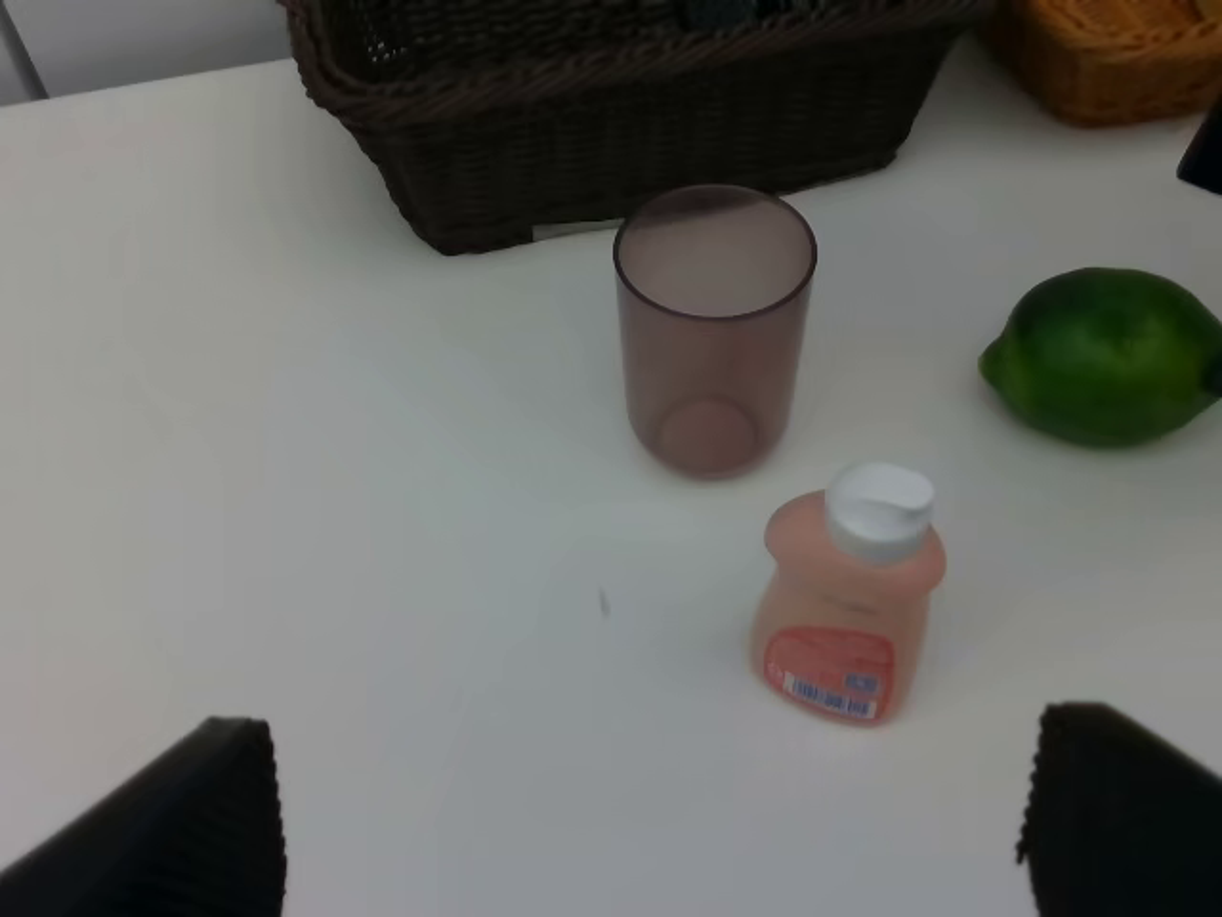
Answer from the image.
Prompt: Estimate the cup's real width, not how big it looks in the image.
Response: Around 63 mm across.

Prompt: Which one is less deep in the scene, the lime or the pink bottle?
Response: The nearer one is the pink bottle.

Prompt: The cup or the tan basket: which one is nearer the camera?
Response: The closer one is the cup.

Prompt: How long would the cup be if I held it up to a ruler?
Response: I'd guess 113 mm.

